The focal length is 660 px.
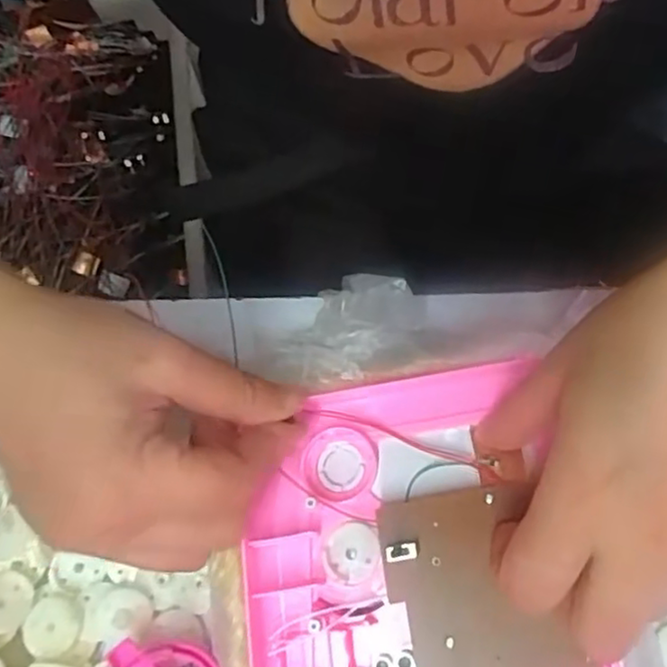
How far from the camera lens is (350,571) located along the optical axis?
0.890 feet

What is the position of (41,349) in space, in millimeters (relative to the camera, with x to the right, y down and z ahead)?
(-95, 4, 232)

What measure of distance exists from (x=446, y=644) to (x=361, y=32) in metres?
0.23

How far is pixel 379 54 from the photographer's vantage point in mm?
242

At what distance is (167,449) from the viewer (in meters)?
0.22

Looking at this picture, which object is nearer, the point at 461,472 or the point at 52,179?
the point at 461,472

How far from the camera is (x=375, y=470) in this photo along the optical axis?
0.929 ft

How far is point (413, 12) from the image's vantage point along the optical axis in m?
0.21

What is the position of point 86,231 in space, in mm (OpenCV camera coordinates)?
(-233, -101, 661)

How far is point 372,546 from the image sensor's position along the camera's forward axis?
0.899 ft

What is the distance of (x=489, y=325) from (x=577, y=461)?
0.435 ft

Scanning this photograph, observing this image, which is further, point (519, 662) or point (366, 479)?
point (366, 479)

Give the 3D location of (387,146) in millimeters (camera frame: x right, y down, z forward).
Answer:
(32, -109, 374)

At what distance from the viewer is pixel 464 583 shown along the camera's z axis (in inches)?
10.02

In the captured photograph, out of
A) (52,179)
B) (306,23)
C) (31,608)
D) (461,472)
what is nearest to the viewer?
(306,23)

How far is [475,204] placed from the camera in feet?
1.20

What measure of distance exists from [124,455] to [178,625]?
0.397 feet

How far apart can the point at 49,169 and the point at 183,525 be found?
1.733 feet

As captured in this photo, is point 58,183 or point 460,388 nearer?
point 460,388

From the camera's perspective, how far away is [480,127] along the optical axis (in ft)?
1.16

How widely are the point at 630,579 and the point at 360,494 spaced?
11.3 cm

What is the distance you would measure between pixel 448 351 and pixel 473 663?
119mm

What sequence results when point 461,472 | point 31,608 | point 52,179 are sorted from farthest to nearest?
point 52,179 → point 31,608 → point 461,472
